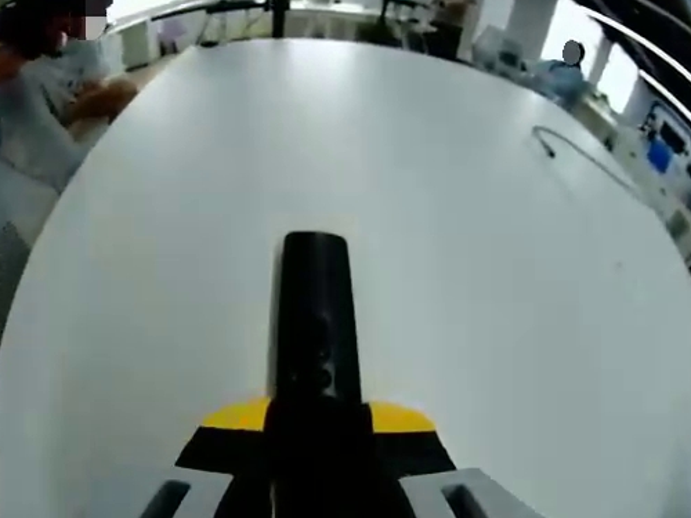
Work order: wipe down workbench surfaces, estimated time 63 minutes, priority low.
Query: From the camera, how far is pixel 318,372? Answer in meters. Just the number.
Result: 0.107
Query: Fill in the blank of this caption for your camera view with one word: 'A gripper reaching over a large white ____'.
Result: Table
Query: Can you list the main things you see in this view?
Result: I see a large white table, a long black object, black and yellow gripper parts, a thin curved cable-like thing, people in the background and bright windows.
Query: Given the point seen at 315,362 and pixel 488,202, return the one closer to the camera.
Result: point seen at 315,362
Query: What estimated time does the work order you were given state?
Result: 63 minutes
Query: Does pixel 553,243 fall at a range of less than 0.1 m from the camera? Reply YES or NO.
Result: NO
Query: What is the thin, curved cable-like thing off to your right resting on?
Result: It is resting on the white tabletop.
